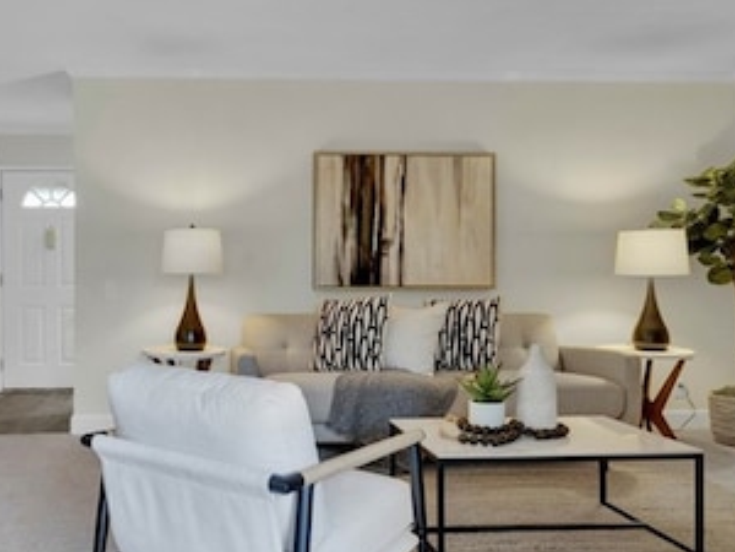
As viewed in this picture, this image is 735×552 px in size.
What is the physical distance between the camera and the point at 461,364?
4359 millimetres

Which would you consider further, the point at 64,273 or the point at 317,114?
the point at 64,273

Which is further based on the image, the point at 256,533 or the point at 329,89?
the point at 329,89

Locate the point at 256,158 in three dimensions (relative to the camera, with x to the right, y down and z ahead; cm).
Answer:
(-77, -79, 462)

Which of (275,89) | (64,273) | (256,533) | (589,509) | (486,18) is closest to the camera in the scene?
(256,533)

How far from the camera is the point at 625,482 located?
375cm

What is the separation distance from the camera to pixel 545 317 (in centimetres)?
477

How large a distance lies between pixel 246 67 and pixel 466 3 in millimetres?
1507

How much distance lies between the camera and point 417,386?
12.8 ft

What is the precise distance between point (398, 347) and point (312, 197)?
119 centimetres

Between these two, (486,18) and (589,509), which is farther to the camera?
(486,18)

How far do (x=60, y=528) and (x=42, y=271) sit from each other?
3702 mm

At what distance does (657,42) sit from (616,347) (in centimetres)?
181

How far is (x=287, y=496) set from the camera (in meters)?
1.55

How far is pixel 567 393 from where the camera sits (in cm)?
416

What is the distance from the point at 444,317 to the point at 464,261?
1.98ft

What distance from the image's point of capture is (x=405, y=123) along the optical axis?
486 centimetres

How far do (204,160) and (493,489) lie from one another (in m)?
2.66

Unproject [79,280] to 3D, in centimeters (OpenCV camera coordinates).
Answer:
(-192, 3, 432)

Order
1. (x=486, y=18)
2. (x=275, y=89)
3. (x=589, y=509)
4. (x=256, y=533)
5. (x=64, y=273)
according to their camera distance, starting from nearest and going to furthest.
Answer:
(x=256, y=533)
(x=589, y=509)
(x=486, y=18)
(x=275, y=89)
(x=64, y=273)

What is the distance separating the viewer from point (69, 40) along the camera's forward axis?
3.73 m

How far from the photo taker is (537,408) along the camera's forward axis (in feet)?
9.45

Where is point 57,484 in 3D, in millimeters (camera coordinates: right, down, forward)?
(-1550, 1047, 3222)
